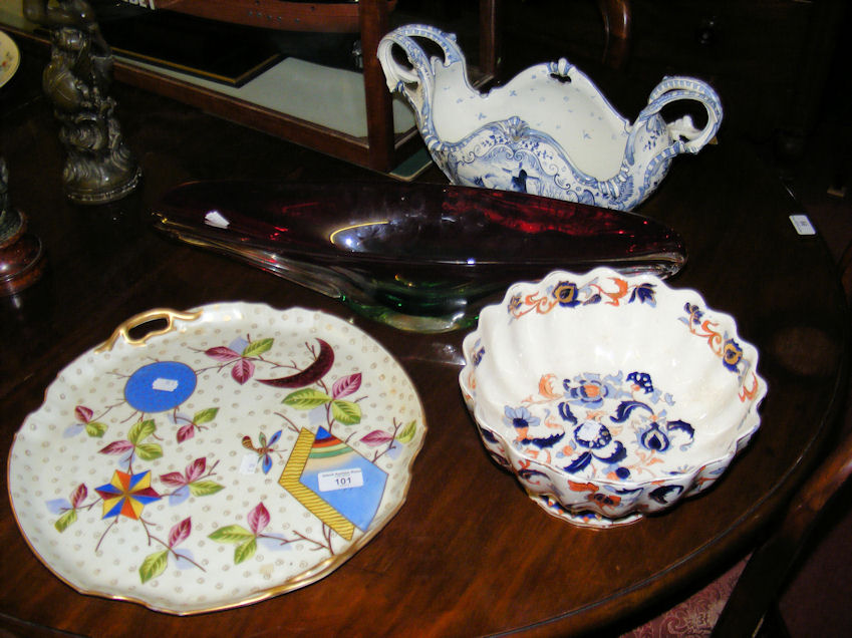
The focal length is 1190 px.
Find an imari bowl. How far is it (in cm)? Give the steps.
Pixel: (609, 391)
Edge pixels: (462, 370), (757, 415)
Size in pixels = sqrt((757 - 462)^2 + (415 - 370)^2) = 298 px
Actual size ≈ 22.9 cm
Distance from the camera = focal length * actual size / size in pixels = 1190 * 22.9 / 298 = 91.4 cm
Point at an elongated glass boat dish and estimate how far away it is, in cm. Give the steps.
Pixel: (409, 241)
Edge pixels: (157, 225), (682, 257)
Size in pixels = sqrt((682 - 157)^2 + (257 - 225)^2) = 526 px
Actual size ≈ 45.8 cm
Distance from the camera = focal length * actual size / size in pixels = 1190 * 45.8 / 526 = 103.6 cm
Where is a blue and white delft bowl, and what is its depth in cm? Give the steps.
Pixel: (543, 126)
Edge pixels: (389, 87), (696, 150)
Size in pixels = sqrt((696 - 389)^2 + (150 - 87)^2) = 313 px
Actual size ≈ 28.0 cm
Distance from the camera = focal length * actual size / size in pixels = 1190 * 28.0 / 313 = 106.5 cm
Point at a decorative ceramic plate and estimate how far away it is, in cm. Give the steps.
Pixel: (216, 456)
Edge pixels: (14, 508), (420, 405)
Size in pixels = sqrt((420 - 14)^2 + (508 - 405)^2) = 419 px
Actual size ≈ 31.5 cm
Distance from the camera = focal length * actual size / size in pixels = 1190 * 31.5 / 419 = 89.5 cm
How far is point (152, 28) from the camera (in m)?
1.315
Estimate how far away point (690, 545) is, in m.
0.828
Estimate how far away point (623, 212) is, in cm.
100.5
